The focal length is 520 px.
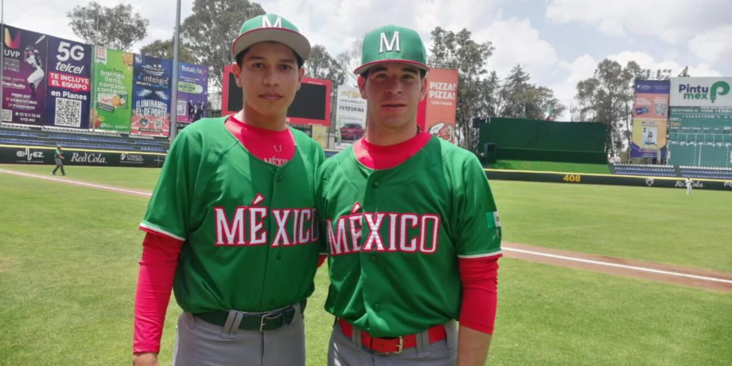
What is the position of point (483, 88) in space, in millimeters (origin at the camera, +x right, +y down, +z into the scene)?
(16384, -13195, 72562)

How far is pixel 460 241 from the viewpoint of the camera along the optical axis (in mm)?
2129

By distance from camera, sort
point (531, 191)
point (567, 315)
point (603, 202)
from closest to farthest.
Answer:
point (567, 315), point (603, 202), point (531, 191)

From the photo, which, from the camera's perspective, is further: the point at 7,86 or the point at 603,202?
the point at 7,86

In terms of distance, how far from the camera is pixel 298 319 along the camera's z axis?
2406mm

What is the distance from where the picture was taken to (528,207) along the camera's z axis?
1741 cm

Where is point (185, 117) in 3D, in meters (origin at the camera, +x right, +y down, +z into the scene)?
(-14.95, -5.43, 43.12)

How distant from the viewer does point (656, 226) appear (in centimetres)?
1355

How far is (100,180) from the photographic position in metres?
19.2

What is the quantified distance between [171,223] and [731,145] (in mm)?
58762

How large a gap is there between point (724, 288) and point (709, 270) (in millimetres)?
1267

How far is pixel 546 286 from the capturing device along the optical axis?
6828 millimetres

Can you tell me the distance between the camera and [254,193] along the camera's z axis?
7.34 ft

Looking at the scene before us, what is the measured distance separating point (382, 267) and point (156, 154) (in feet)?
103

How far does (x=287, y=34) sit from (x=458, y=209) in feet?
3.45

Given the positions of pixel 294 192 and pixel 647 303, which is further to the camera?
pixel 647 303

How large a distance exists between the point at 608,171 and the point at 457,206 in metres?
49.0

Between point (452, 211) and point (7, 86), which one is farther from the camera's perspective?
point (7, 86)

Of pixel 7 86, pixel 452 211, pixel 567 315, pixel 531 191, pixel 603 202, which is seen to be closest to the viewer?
pixel 452 211

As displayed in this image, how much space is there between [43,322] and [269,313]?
353 cm

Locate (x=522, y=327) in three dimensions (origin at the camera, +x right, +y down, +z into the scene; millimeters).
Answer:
(1538, 1420, 5117)

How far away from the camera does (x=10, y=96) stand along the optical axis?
34.1m

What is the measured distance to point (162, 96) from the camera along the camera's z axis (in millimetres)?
41656
